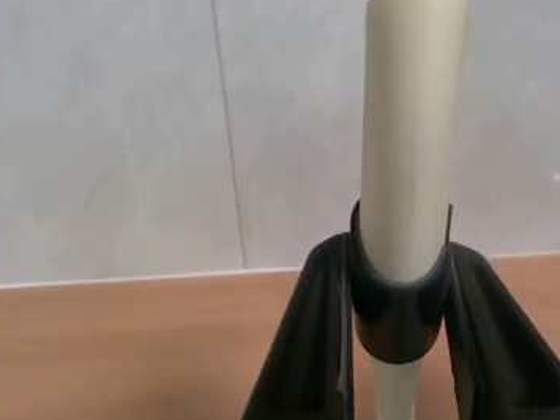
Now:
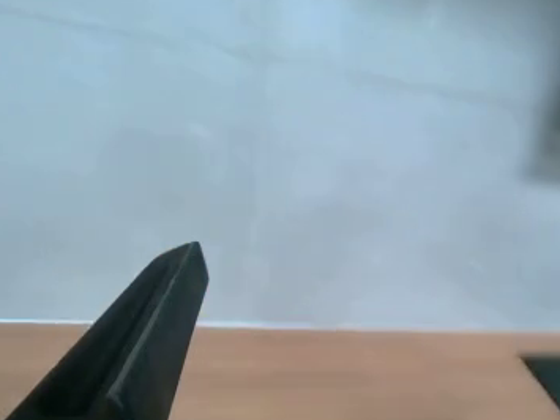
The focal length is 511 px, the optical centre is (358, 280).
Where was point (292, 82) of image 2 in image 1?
out of view
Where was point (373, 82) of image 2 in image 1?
out of view
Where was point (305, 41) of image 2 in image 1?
out of view
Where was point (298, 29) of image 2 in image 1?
out of view
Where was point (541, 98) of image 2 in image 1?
out of view
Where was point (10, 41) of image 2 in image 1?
out of view
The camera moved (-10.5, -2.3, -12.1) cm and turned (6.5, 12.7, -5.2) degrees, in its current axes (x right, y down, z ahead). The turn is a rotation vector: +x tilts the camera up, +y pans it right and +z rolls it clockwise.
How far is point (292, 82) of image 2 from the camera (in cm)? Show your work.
In image 1: out of view, so can't triangulate
Depth by eye ~ 64.2 cm
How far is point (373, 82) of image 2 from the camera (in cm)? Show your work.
In image 1: out of view, so can't triangulate
Depth by eye ~ 66.9 cm
